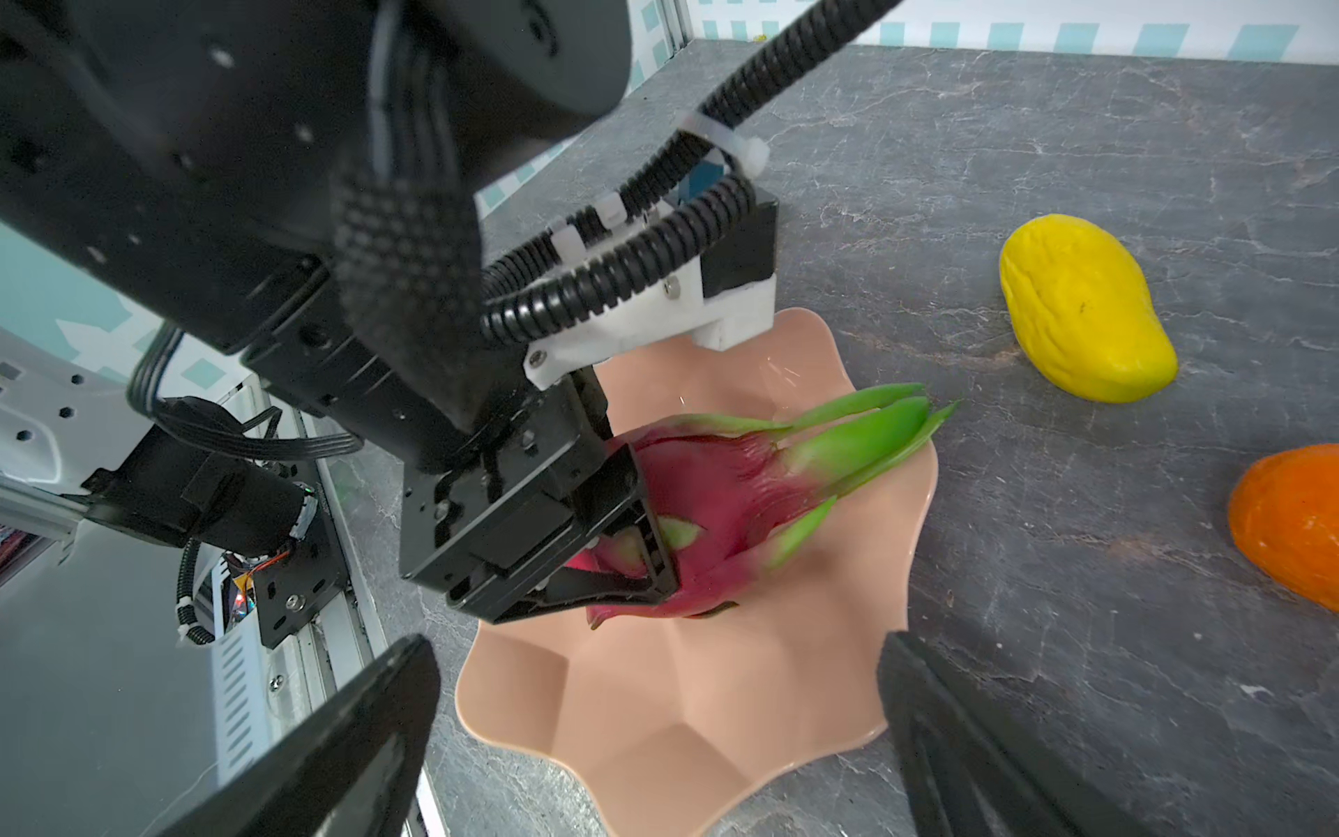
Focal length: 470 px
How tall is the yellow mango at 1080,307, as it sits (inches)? Its top is 2.0 inches up.
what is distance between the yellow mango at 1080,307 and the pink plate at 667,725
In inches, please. Close to 11.0 inches.
